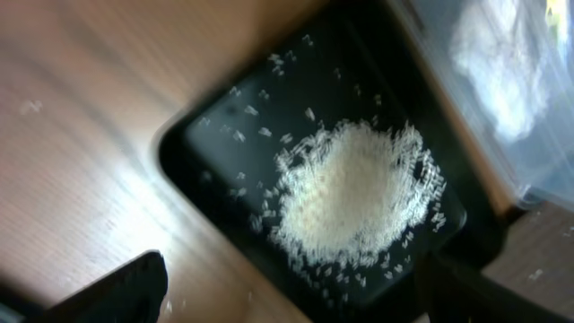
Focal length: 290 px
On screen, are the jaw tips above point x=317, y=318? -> yes
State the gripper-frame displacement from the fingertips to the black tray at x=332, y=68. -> 36 mm right / 36 mm up / 177 mm forward
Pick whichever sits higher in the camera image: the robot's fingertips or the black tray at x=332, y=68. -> the black tray at x=332, y=68
